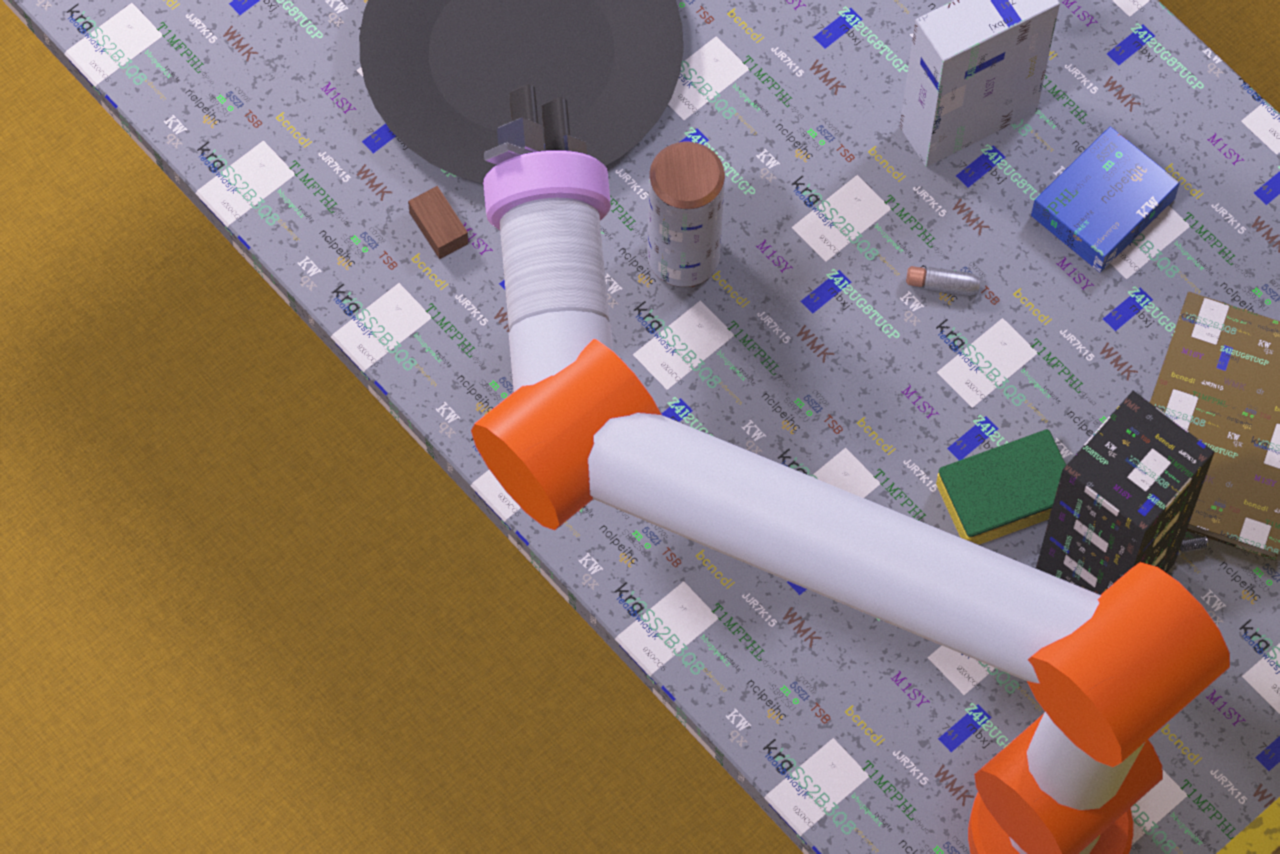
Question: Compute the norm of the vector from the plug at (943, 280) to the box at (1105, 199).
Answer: 13 centimetres

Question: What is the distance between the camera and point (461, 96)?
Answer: 295 centimetres

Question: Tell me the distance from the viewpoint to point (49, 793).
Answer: 340 centimetres

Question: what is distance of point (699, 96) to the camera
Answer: 295 centimetres

